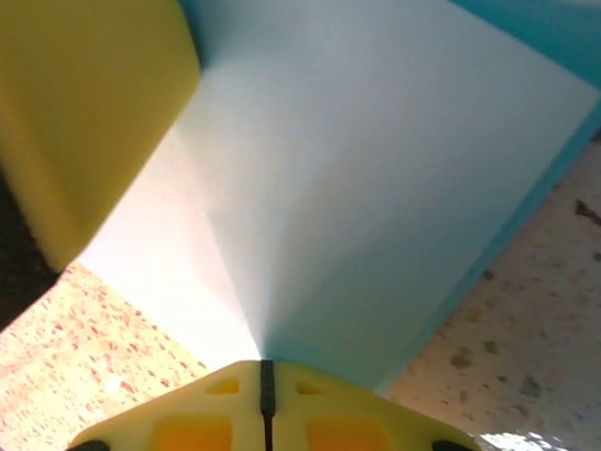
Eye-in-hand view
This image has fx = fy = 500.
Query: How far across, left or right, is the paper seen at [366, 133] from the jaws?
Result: 1.3 centimetres right, approximately.
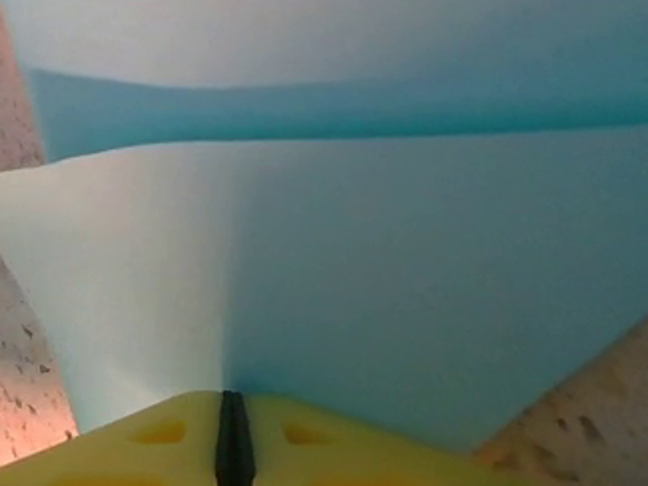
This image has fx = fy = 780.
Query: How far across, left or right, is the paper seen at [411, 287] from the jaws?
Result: 1.8 centimetres right, approximately.
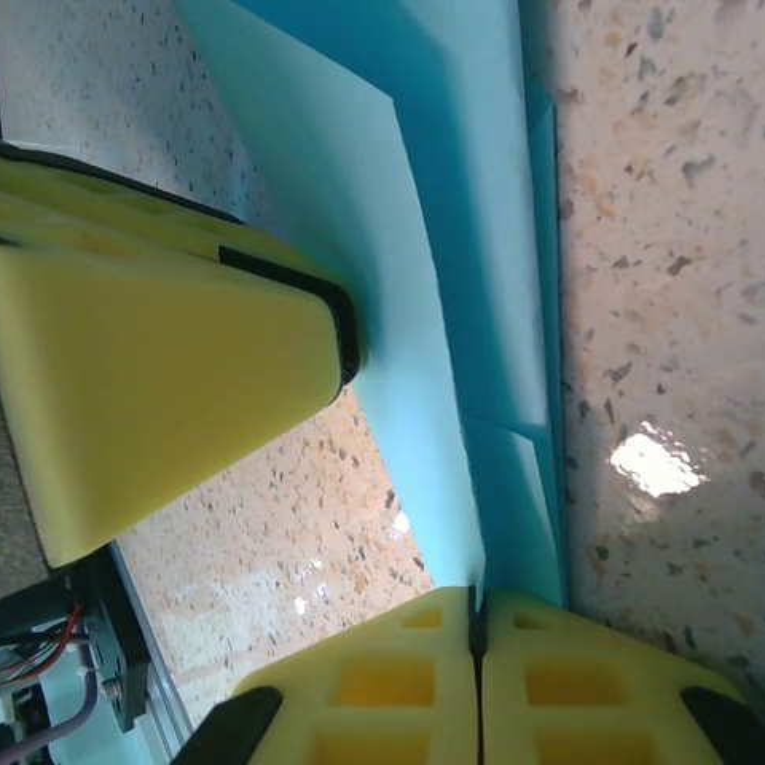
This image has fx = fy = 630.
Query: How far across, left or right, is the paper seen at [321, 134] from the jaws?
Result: 2.4 centimetres left, approximately.
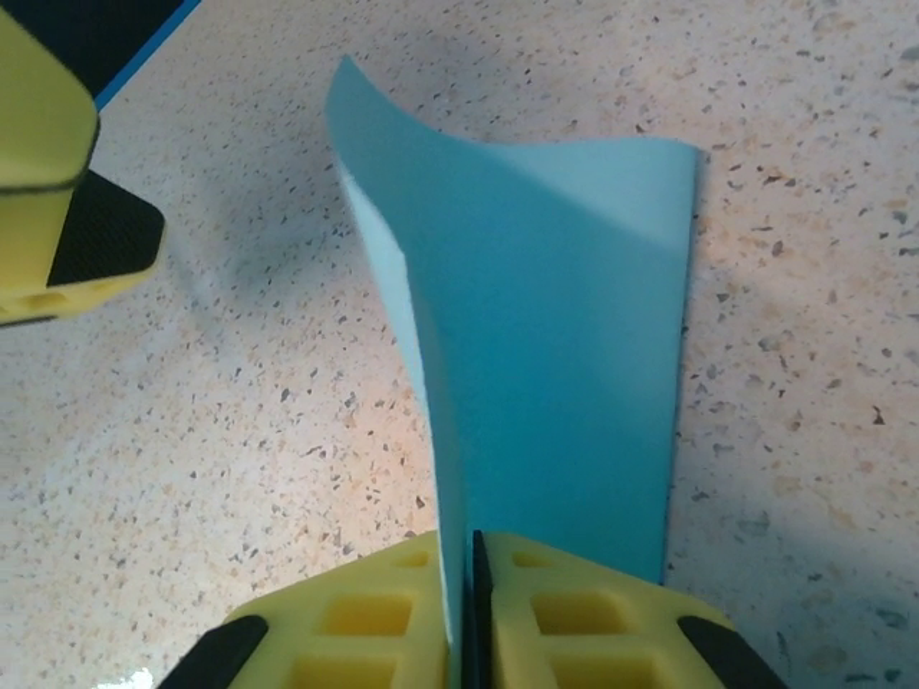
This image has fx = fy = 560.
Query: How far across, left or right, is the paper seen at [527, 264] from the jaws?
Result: 1.5 centimetres right, approximately.
